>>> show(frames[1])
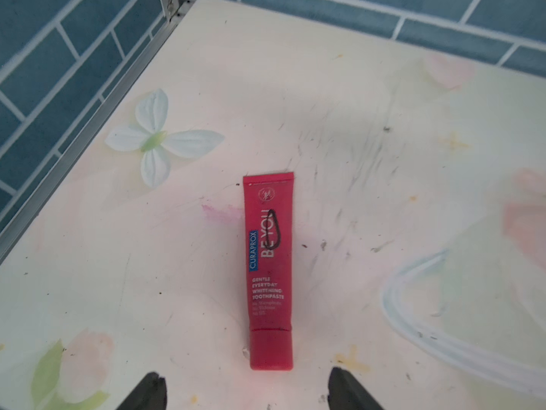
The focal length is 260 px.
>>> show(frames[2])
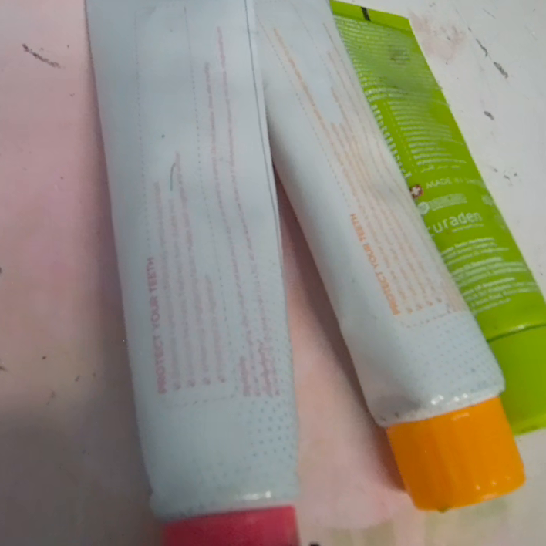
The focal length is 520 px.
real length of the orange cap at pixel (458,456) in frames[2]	2.7 cm
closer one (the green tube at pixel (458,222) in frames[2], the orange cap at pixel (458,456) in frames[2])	the orange cap
